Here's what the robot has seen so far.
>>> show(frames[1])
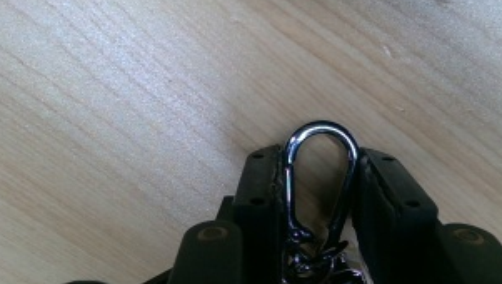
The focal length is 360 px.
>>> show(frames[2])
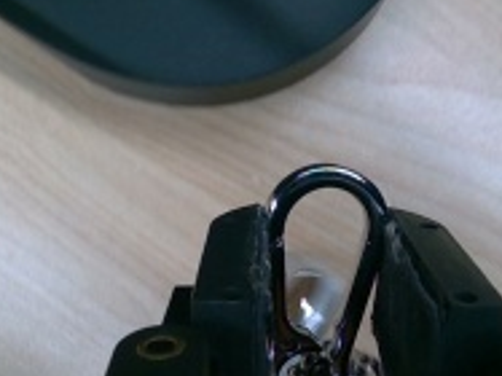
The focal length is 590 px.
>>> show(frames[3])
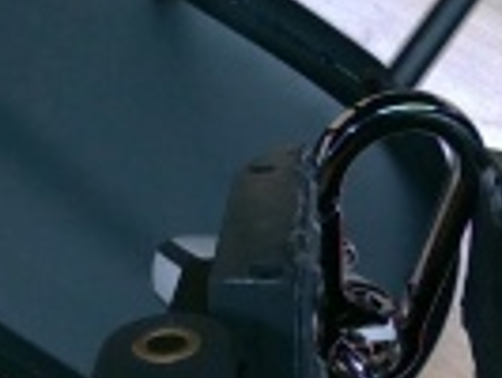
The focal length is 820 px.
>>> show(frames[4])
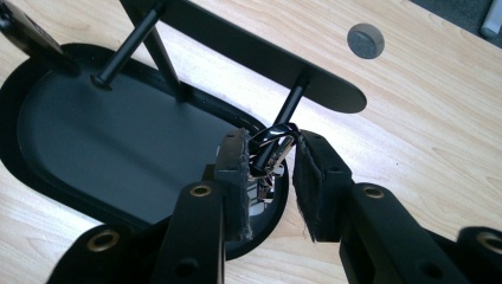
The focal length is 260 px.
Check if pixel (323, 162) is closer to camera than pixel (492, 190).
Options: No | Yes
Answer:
Yes
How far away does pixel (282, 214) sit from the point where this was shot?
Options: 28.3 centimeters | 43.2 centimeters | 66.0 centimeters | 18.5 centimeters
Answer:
28.3 centimeters
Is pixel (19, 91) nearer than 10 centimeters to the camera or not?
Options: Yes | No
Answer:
No
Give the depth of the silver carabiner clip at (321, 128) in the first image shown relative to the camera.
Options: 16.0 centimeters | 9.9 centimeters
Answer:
9.9 centimeters
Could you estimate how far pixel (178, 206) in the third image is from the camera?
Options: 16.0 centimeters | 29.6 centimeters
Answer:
29.6 centimeters
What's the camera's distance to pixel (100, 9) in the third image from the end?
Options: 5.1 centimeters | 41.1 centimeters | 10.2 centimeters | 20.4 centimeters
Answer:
20.4 centimeters
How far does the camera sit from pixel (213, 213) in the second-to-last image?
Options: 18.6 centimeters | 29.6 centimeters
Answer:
29.6 centimeters
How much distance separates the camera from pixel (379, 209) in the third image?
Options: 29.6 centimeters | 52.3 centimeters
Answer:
29.6 centimeters
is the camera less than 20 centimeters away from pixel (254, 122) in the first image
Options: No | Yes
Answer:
Yes
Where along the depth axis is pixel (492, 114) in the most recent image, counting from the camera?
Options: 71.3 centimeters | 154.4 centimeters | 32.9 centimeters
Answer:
32.9 centimeters
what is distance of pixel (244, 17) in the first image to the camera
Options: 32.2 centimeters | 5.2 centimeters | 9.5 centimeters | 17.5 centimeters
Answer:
9.5 centimeters
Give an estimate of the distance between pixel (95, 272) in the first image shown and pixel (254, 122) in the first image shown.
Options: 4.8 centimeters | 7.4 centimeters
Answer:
7.4 centimeters
